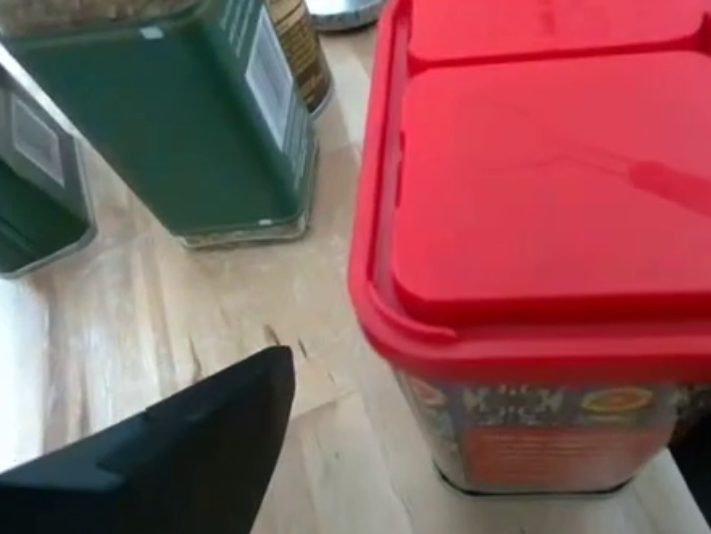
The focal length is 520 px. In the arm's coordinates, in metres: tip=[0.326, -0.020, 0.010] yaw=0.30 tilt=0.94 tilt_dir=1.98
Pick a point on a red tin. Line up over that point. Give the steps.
Red tin: at (582, 239)
Spot straight below the gripper: (477, 374)
Offset right in the picture ≈ 0.014 m
Offset up in the picture ≈ -0.012 m (measured in the arm's xy plane; from this camera angle, the point appears above the landing spot)
Picture right, in the arm's axes = (cos(yaw), sin(yaw)) = (cos(0.30), sin(0.30)) = (0.955, 0.296)
Picture up, in the arm's axes = (-sin(yaw), cos(yaw)) = (-0.296, 0.955)
Move = offset right * picture right + offset up * picture up = 0.014 * (0.955, 0.296) + (-0.012) * (-0.296, 0.955) = (0.017, -0.007) m
New position = tip + move = (0.326, -0.020) + (0.017, -0.007) = (0.343, -0.027) m
Distance to move = sqrt(0.017^2 + (-0.007)^2) = 0.018 m
Lined up before moving (within 0.02 m)? 0.018 < 0.02, so yes
